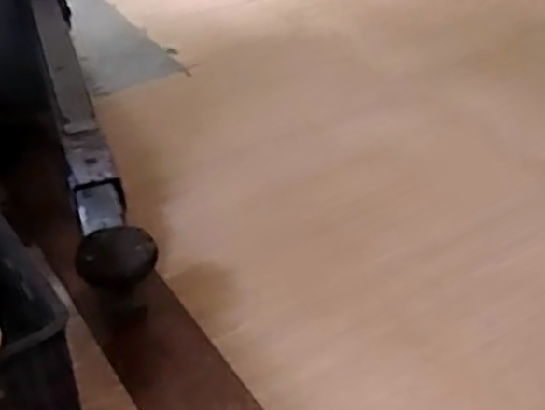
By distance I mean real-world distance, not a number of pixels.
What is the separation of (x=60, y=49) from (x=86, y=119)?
29.4 centimetres

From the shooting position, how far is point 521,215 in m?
1.557

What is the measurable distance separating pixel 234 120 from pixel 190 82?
195 mm

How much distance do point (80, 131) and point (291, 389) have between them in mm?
694

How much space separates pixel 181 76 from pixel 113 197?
65.5 centimetres

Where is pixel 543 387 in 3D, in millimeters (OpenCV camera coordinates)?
(420, 282, 1166)

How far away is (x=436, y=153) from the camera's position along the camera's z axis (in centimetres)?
169.7

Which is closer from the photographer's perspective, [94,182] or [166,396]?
[166,396]

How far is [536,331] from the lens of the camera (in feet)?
4.024

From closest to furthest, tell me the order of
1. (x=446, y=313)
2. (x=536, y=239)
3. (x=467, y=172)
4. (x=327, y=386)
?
(x=327, y=386) → (x=446, y=313) → (x=536, y=239) → (x=467, y=172)

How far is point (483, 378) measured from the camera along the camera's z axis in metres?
1.153

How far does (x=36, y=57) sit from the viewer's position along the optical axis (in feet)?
5.496

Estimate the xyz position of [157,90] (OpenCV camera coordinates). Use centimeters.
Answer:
(-29.1, -29.0, 184.2)

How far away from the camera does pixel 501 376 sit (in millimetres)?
1160

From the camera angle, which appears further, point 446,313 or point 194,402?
point 446,313

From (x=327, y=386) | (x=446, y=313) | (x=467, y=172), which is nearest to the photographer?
(x=327, y=386)

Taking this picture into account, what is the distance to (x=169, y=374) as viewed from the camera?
115.4cm

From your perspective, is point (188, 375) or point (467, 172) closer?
point (188, 375)

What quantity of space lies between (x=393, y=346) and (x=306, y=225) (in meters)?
0.355

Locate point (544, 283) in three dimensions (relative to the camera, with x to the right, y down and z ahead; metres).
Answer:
(0.477, 0.137, 1.316)

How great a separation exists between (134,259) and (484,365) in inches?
22.41

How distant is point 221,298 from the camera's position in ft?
4.006

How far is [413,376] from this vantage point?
113.0 centimetres
